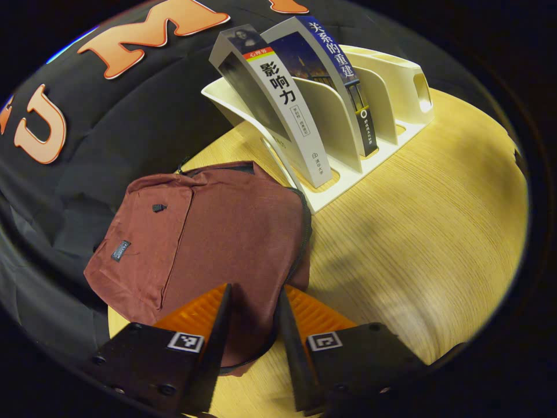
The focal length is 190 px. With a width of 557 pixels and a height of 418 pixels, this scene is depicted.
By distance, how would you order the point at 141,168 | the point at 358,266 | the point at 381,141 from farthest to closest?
1. the point at 141,168
2. the point at 381,141
3. the point at 358,266

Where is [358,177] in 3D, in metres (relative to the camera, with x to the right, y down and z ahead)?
(0.104, -0.046, 0.222)

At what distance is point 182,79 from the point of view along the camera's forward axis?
1.092 ft

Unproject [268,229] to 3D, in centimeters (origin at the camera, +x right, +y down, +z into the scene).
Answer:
(-1.0, 2.2, 17.8)

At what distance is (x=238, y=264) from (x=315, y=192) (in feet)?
0.468

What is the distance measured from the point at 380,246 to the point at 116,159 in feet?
2.227

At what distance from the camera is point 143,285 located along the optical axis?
207mm

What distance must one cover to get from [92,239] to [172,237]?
0.562 m

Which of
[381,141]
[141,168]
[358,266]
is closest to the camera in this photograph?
[358,266]

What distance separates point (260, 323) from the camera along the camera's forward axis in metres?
0.126

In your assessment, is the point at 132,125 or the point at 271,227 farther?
the point at 132,125

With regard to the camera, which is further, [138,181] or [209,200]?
[138,181]

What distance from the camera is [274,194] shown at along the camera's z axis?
0.638 feet

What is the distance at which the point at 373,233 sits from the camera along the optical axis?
0.178m

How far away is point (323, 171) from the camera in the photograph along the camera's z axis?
23.2 centimetres

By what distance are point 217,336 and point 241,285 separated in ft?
0.291

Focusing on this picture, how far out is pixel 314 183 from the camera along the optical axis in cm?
23.9

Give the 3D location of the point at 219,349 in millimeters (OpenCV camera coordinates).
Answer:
(-26, 80, 64)

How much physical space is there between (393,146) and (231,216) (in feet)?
0.842

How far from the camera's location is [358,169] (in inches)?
8.66

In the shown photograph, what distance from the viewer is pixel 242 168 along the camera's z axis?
0.241 m

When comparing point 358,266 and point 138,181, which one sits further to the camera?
point 138,181

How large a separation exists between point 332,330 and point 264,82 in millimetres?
212
